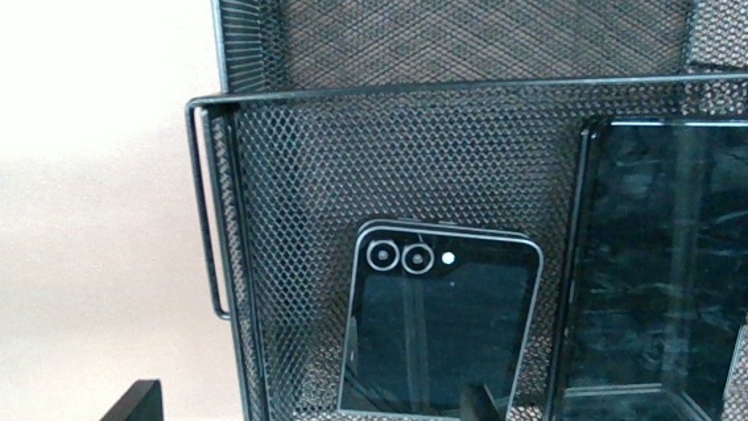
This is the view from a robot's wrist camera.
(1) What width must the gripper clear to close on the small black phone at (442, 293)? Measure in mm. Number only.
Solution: 73
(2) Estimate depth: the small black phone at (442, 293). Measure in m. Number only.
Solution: 0.207
